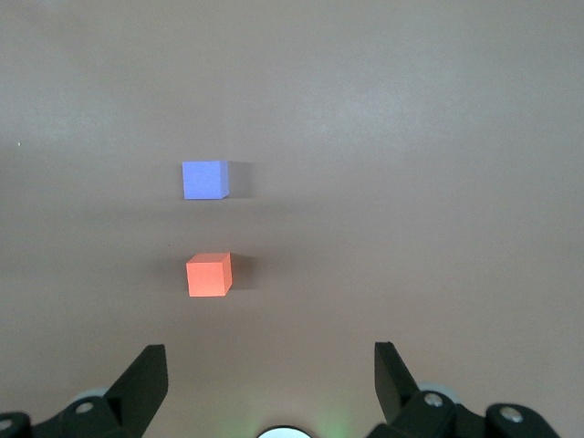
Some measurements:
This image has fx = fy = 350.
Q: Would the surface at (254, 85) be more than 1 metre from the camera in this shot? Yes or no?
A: no
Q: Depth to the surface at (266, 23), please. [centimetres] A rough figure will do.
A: 57
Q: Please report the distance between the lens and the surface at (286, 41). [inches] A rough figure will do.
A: 23
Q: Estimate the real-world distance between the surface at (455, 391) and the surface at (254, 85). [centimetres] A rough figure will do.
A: 69
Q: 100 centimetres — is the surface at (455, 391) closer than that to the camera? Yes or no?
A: yes
